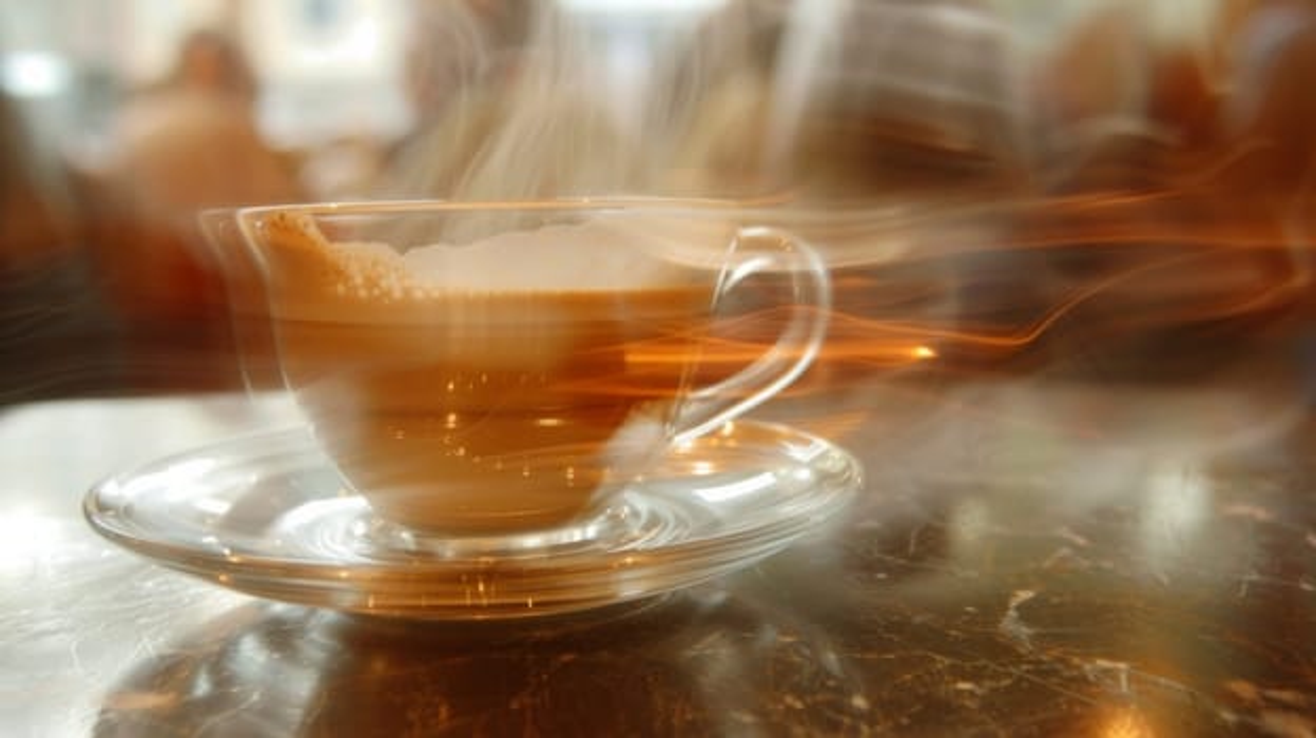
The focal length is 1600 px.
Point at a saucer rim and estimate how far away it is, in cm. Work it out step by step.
Location: (437, 572)
Endpoints: (102, 534), (855, 496)
Size in the image = √((855 − 102)² + (534 − 496)²) = 754 px
Real size ≈ 12.6 cm
Distance from the camera = focal length × real size ÷ size in the image = 1600 × 12.6 ÷ 754 = 26.7 cm
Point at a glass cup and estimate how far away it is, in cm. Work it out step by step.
Location: (515, 344)
Endpoints: (245, 348), (819, 340)
Size in the image = √((819 − 245)² + (348 − 340)²) = 574 px
Real size ≈ 11.1 cm
Distance from the camera = focal length × real size ÷ size in the image = 1600 × 11.1 ÷ 574 = 30.9 cm
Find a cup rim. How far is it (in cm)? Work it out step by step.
Location: (498, 205)
Endpoints: (199, 214), (785, 201)
Size in the image = √((785 − 199)² + (214 − 201)²) = 586 px
Real size ≈ 11.0 cm
Distance from the camera = focal length × real size ÷ size in the image = 1600 × 11.0 ÷ 586 = 30.0 cm
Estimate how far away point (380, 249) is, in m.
0.302
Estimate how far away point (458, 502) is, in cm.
31.0
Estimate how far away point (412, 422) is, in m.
0.307
